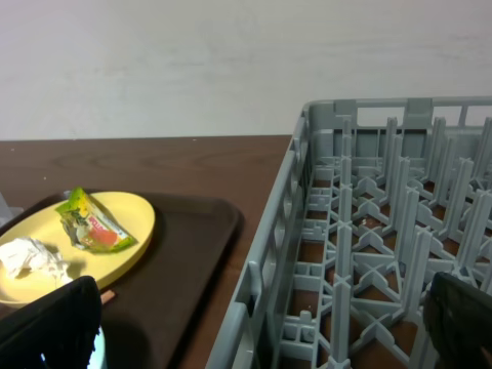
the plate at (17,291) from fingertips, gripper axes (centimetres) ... left 24.3; down 16.6; forward 18.3
